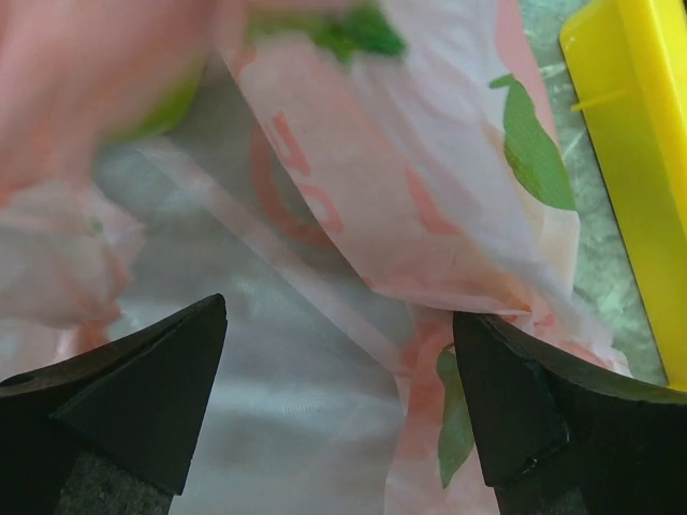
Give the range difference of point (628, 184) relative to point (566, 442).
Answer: 11.3 cm
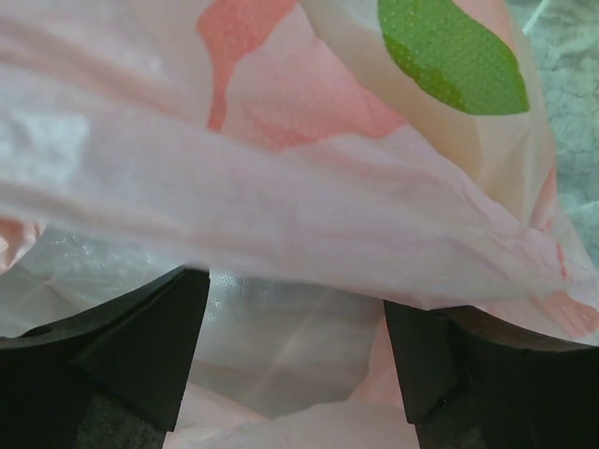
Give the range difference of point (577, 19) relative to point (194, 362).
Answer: -5.4 cm
